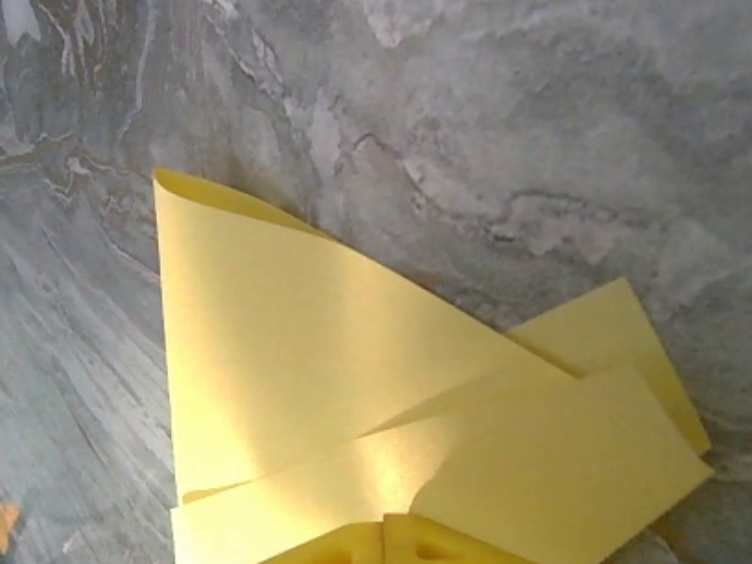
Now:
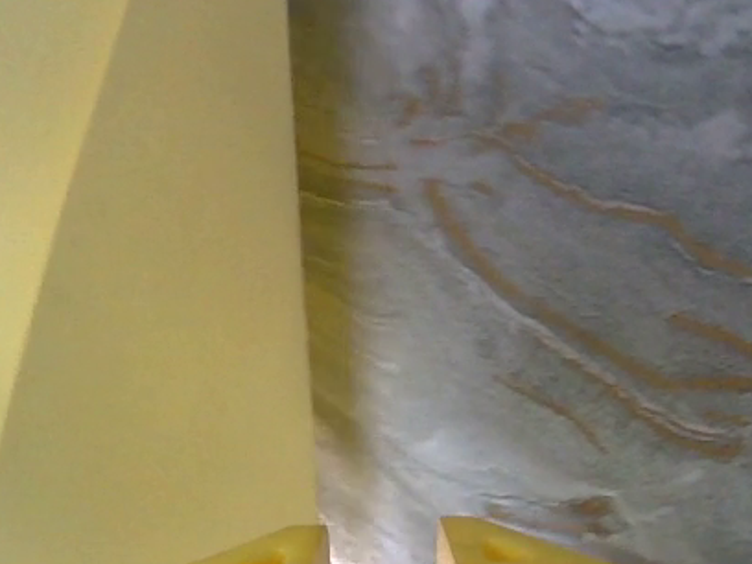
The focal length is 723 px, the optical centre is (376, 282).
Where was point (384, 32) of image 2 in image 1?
[250, 163]
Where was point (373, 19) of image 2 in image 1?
[240, 148]
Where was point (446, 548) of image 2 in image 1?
moved
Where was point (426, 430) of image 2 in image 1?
hidden
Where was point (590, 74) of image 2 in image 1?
[432, 249]
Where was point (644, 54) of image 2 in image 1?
[478, 239]
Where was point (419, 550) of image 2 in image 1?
out of view
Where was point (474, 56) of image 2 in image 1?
[329, 206]
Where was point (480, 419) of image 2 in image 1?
hidden
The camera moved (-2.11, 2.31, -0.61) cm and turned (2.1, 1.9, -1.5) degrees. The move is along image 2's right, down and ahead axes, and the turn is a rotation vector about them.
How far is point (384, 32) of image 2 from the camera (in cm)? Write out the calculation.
In image 1: (250, 163)
Lens distortion: small
Without the rotation = (250, 163) rotated by (-2.1, -1.9, 1.5) degrees = (229, 186)
Shift in x = 229 - 384 = -155 px
Pixels from centre = 229 - 376 = -147 px
Depth = (focal length * move right - pixels from centre * move ahead) / shift = (723 * (-2.11) - (-147) * (-0.61)) / (-155) = (-1525.53 - 89.67) / (-155) = -1615.2 / (-155) = 10.4 cm
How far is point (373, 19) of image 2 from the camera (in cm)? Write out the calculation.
In image 1: (240, 148)
Lens distortion: small
Without the rotation = (240, 148) rotated by (-2.1, -1.9, 1.5) degrees = (219, 171)
Shift in x = 219 - 373 = -154 px
Pixels from centre = 219 - 376 = -157 px
Depth = (focal length * move right - pixels from centre * move ahead) / shift = (723 * (-2.11) - (-157) * (-0.61)) / (-154) = (-1525.53 - 95.77) / (-154) = -1621.3 / (-154) = 10.5 cm
